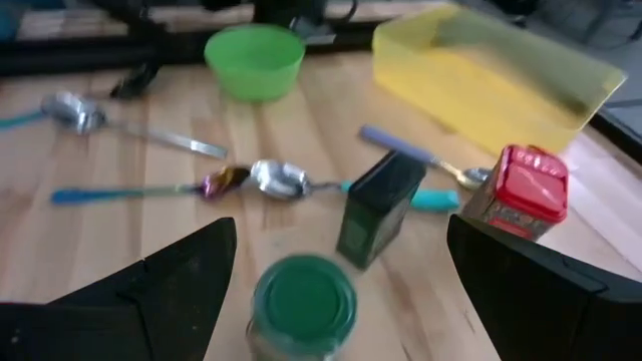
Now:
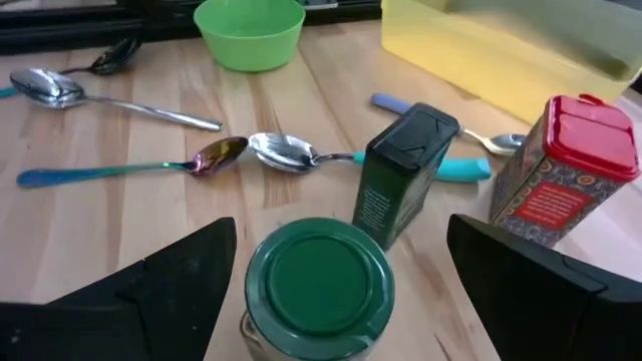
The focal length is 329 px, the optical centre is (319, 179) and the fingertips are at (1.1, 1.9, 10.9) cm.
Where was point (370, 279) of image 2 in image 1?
[340, 300]
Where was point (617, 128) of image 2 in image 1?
[554, 177]
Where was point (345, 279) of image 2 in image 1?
[323, 300]
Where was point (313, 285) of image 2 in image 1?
[300, 304]
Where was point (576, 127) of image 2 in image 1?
[521, 175]
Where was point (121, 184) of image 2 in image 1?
[140, 204]
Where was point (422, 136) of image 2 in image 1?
[394, 182]
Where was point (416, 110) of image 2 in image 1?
[391, 158]
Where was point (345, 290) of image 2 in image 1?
[322, 308]
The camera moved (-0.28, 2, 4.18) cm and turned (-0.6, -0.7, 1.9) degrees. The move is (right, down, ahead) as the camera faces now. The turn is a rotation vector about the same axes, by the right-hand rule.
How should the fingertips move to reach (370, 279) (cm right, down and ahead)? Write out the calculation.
In image 1: (340, 300)
Lens distortion: small
Without the rotation = (340, 300) rotated by (0.6, 0.7, -1.9) degrees = (348, 295)
Shift in x = 348 - 370 = -22 px
Pixels from centre = 348 - 319 = 29 px
Depth = (focal length × move right - pixels from centre × move ahead) / shift = (329 × (-0.28) - 29 × 4.18) / (-22) = (-92.12 - 121.22) / (-22) = -213.34 / (-22) = 9.7 cm
Right of the camera = (x - centre x) × depth / focal length = (370 - 319) × 9.7 / 329 = 1.5 cm
Down from the camera = (y - centre y) × depth / focal length = (279 - 179) × 9.7 / 329 = 2.9 cm
From the fingertips = (right, down, depth) - fingertips = (1.5, 2.9, 9.7) - (1.1, 1.9, 10.9) = (0.4, 1.0, -1.2) cm
Between the fingers? yes
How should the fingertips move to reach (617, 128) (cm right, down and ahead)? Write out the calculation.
In image 1: (554, 177)
Lens distortion: small
Without the rotation = (554, 177) rotated by (0.6, 0.7, -1.9) degrees = (560, 166)
Shift in x = 560 - 617 = -57 px
Pixels from centre = 560 - 319 = 241 px
Depth = (focal length × move right - pixels from centre × move ahead) / shift = (329 × (-0.28) - 241 × 4.18) / (-57) = (-92.12 - 1007.38) / (-57) = -1099.5 / (-57) = 19.3 cm
Right of the camera ≈ 17.7 cm
Down from the camera ≈ -3.0 cm
From the fingertips = (right, down, depth) - fingertips = (17.7, -3.0, 19.3) - (1.1, 1.9, 10.9) = (16.6, -4.9, 8.4) cm
Between the fingers? no
